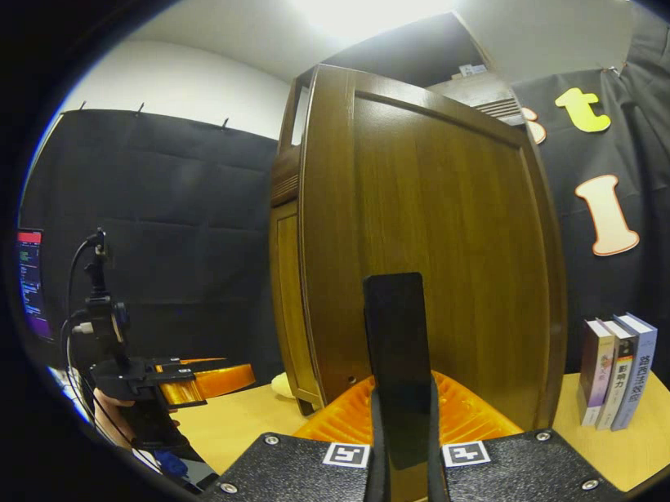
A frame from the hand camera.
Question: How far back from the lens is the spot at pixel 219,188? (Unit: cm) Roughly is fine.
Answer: 127 cm.

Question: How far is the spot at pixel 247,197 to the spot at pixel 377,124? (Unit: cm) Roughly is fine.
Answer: 128 cm.

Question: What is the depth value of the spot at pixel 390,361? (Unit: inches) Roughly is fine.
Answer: 5 in.

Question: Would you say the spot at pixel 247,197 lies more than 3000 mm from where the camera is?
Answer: No.

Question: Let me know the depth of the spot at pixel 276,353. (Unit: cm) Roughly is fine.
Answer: 121 cm.

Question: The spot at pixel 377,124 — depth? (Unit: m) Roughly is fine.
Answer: 0.19 m.

